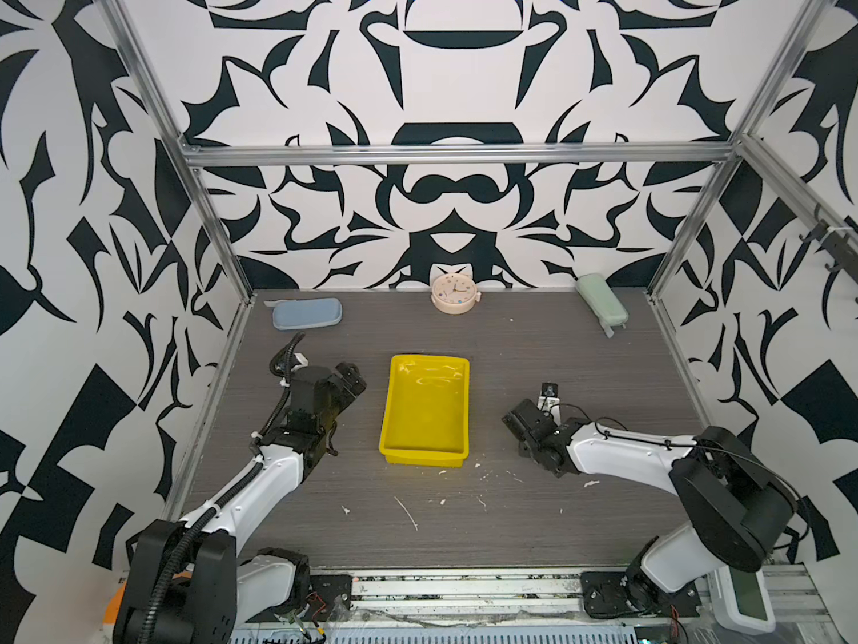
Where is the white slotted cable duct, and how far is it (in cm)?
(417, 640), 71.8 cm
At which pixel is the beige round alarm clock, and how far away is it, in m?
(453, 294), 1.199 m
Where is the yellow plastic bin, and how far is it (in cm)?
(424, 416), 97.8 cm
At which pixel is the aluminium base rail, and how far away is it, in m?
(540, 599), 0.764 m
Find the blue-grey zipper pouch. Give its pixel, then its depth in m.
(287, 314), 1.152 m
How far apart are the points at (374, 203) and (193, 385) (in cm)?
59.6
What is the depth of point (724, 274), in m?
1.004
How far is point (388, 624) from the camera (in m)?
0.727
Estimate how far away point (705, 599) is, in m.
0.751
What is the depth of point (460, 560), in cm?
79.7
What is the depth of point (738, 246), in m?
0.955
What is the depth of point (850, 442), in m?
0.696
